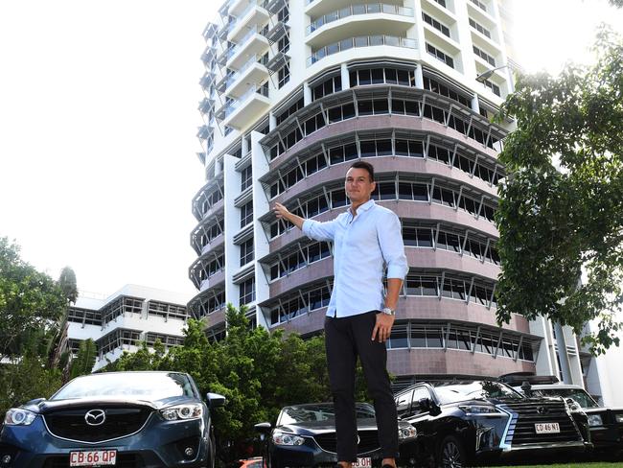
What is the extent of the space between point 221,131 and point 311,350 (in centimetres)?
2914

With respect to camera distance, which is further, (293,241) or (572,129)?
(293,241)

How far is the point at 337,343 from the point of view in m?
3.71

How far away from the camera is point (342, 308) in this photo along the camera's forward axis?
377cm

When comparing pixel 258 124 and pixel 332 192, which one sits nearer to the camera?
pixel 332 192

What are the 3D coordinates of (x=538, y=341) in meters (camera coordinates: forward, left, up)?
(41.19, -15.48, -7.36)

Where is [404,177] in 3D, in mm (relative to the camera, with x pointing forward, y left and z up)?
(37094, -5746, 3448)

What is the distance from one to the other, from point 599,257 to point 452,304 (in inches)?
912

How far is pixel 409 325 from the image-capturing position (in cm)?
3400

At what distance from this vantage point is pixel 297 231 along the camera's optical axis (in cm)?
3988

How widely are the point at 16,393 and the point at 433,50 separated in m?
35.4

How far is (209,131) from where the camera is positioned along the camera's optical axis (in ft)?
182

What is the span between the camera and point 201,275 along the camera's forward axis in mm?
51969

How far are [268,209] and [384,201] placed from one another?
10.5 metres

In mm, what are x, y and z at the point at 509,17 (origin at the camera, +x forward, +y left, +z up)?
(54812, -17984, 19639)

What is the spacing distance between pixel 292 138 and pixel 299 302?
479 inches

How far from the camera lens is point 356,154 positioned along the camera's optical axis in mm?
38562

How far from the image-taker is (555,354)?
140 feet

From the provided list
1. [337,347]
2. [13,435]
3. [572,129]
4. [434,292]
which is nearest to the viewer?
[337,347]

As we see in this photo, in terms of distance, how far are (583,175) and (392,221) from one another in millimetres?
11488

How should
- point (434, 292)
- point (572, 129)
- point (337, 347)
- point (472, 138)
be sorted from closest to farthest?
point (337, 347), point (572, 129), point (434, 292), point (472, 138)

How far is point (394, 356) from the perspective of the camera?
33375 mm
